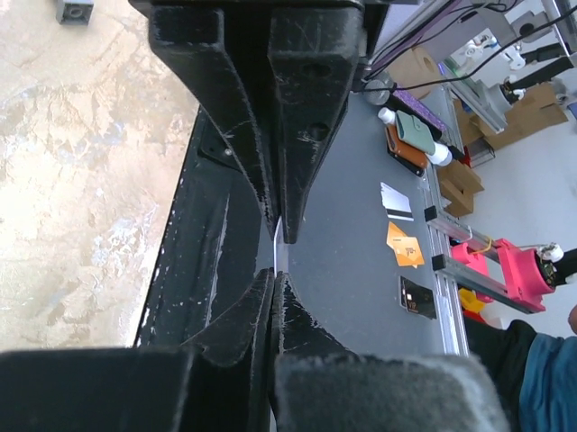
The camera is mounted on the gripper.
Q1. How far does the camera sit from the point at [517, 81]?
A) 40.8 centimeters
B) 128.9 centimeters
C) 229.2 centimeters
D) 72.5 centimeters
A1. B

Q2. Taking the point at [17, 342] as the reference, how far behind it is the point at [447, 33] in depth?
A) 14.6 centimeters
B) 47.4 centimeters
C) 8.1 centimeters
D) 26.3 centimeters
A2. B

Q3. Is the point at [56, 258] less than 10 centimeters out from the lens?
A) No
B) Yes
A3. A

Q4. Guess how far the point at [461, 236] is from the lens.
A) 613.8 centimeters
B) 78.1 centimeters
C) 155.3 centimeters
D) 308.8 centimeters
A4. B

Q5. Which lies at the greater depth: the point at [93, 81] or the point at [369, 301]?
A) the point at [369, 301]
B) the point at [93, 81]
A5. A

Q6. Between the point at [56, 258] and the point at [447, 33], how far is it?
A) 24.5 centimeters
B) 44.6 centimeters
C) 147.6 centimeters
D) 81.2 centimeters
A6. D

